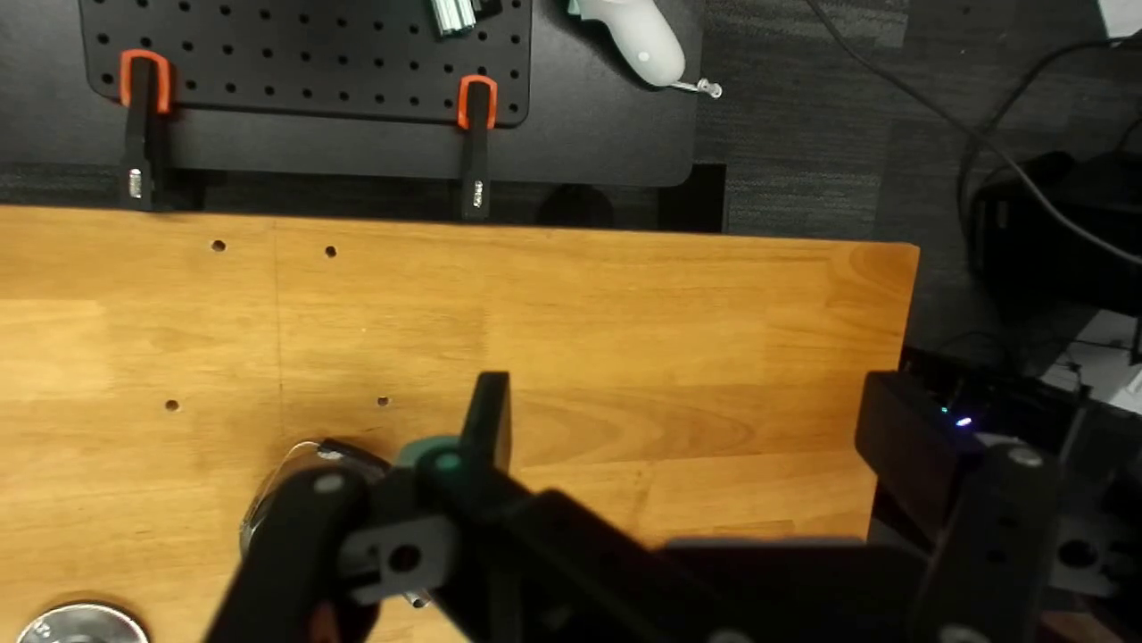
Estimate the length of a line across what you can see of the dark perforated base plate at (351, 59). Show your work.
Actual span ~ 30.1 cm
Edge pixels: (86, 62), (529, 62)
Span in the image = 529 - 86 = 443 px
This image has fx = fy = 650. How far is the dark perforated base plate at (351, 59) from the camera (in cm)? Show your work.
Depth = focal length * actual span / span in the image = 650 * 30.1 / 443 = 44.2 cm
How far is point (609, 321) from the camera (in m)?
0.58
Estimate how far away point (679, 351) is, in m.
0.60
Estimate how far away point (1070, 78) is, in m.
1.46
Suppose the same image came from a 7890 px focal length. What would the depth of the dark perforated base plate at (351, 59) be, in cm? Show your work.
Depth = focal length * actual span / span in the image = 7890 * 30.1 / 443 = 536.1 cm
